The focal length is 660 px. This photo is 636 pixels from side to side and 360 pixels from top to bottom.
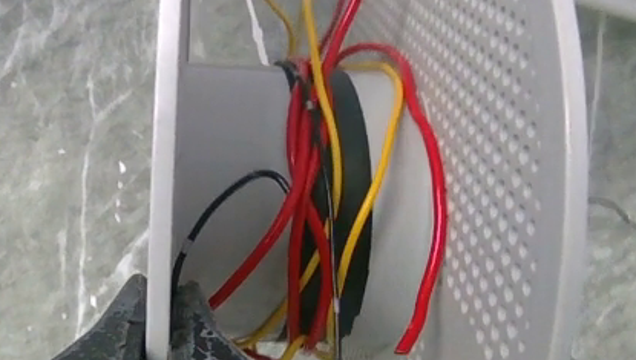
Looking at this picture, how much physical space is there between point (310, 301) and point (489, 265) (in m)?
0.05

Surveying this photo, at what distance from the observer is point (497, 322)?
0.13 meters

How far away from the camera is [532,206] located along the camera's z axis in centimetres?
11.8

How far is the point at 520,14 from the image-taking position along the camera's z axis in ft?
0.42

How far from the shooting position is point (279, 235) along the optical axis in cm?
15.5

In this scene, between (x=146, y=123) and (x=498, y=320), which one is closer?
(x=498, y=320)

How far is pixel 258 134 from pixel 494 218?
0.198 ft

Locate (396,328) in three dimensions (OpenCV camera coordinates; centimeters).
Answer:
(1.8, 3.7, 16.7)

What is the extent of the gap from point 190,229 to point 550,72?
8.1 centimetres

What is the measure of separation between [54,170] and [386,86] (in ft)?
0.92

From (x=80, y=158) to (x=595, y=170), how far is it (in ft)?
0.99

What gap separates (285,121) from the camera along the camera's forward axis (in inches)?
6.53

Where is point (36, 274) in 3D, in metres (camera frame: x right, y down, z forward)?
(-0.171, 0.058, 0.378)

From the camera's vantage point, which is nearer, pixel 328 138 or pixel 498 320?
pixel 498 320

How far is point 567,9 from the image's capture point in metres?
0.12

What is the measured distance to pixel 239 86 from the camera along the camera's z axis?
0.547ft

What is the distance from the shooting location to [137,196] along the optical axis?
15.32 inches

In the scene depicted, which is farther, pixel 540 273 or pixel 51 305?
pixel 51 305

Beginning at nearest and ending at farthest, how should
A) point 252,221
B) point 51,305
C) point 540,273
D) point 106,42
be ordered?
1. point 540,273
2. point 252,221
3. point 51,305
4. point 106,42

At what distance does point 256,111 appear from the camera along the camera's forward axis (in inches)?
6.50

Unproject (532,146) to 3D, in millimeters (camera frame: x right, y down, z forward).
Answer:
(35, -5, 120)

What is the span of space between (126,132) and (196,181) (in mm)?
257

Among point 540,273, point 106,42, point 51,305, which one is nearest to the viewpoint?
point 540,273
